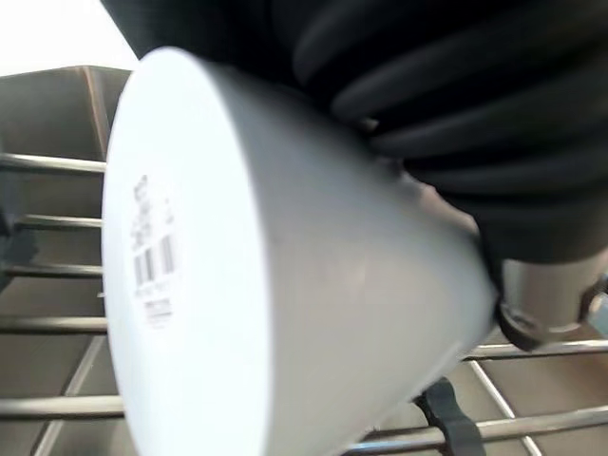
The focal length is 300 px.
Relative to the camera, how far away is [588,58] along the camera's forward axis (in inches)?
1.49

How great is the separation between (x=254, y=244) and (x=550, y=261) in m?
0.059

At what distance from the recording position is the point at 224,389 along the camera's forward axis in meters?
0.056

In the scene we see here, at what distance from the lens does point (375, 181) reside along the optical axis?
61 mm

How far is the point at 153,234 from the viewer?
0.240 feet

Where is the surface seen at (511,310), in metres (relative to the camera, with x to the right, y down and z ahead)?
(0.051, 0.017, 0.077)

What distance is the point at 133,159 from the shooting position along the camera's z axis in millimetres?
79

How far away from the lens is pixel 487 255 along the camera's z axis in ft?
0.234

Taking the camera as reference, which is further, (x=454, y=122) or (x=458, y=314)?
(x=458, y=314)

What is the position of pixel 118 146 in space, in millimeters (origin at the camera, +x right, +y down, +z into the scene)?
(-57, -29, 87)

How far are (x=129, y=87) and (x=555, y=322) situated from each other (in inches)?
4.86

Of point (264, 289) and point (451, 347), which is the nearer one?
point (264, 289)

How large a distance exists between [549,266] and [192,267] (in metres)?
0.073

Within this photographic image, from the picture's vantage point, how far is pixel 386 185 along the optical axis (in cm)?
6.2

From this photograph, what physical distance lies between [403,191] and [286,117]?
0.095 feet

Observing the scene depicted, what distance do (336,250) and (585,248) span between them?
0.155 feet

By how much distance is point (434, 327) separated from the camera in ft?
0.228

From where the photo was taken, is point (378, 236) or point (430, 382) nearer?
point (378, 236)

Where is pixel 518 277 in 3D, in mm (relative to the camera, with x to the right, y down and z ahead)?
(47, 7, 68)

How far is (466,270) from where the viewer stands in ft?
0.238

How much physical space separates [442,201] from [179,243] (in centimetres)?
6.1
